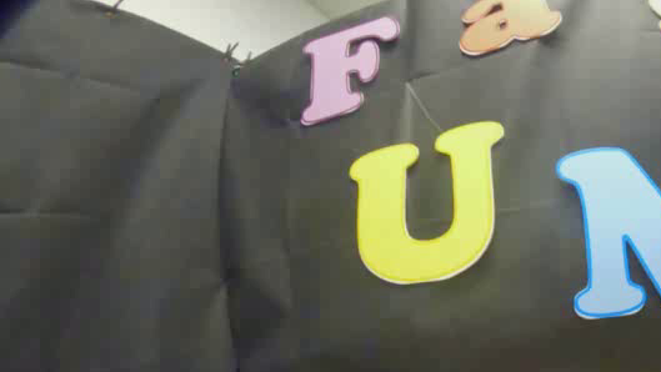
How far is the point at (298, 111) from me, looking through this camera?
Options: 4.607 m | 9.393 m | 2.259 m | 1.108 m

1.108 m

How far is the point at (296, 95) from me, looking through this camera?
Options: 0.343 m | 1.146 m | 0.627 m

1.146 m

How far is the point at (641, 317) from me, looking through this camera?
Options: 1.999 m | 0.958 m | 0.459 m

0.459 m

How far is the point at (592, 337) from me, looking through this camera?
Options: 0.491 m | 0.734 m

0.491 m

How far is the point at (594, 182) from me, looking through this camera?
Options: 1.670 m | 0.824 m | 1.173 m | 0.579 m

0.579 m

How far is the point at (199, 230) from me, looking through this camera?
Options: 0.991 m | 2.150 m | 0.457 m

0.991 m

